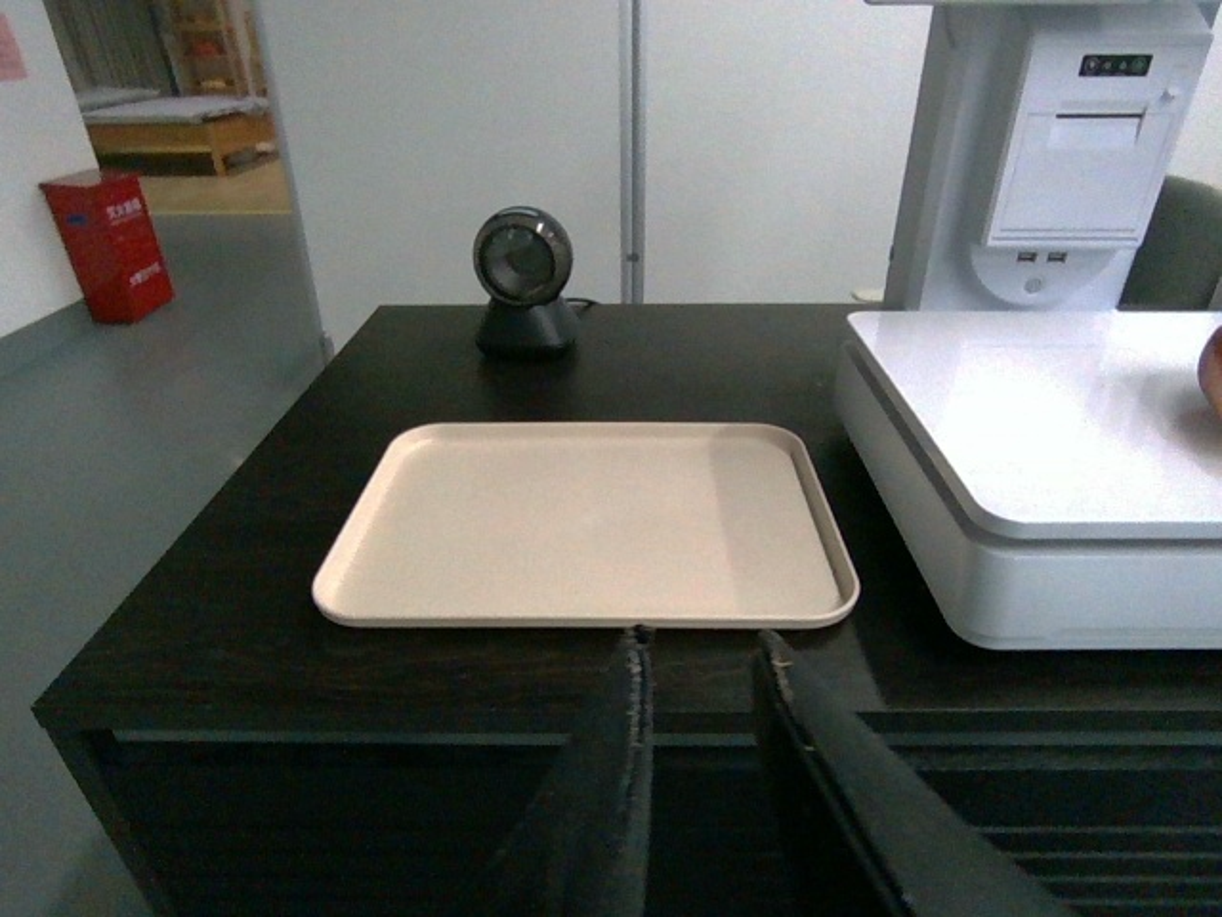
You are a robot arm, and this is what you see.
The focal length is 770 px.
For the round grey barcode scanner, is its width over 20 centimeters? (yes/no) -> no
Need to know the nearer one: the beige tray or the round grey barcode scanner. -> the beige tray
What would a ruler say the round grey barcode scanner is, lengthwise (cm)? -> approx. 13.6 centimeters
